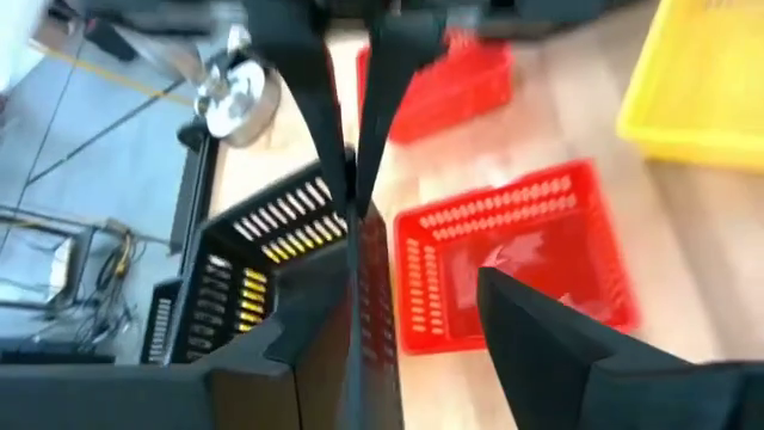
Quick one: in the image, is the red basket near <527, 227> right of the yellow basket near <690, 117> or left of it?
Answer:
Left.
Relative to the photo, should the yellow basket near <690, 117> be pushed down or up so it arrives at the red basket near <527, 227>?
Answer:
Down.
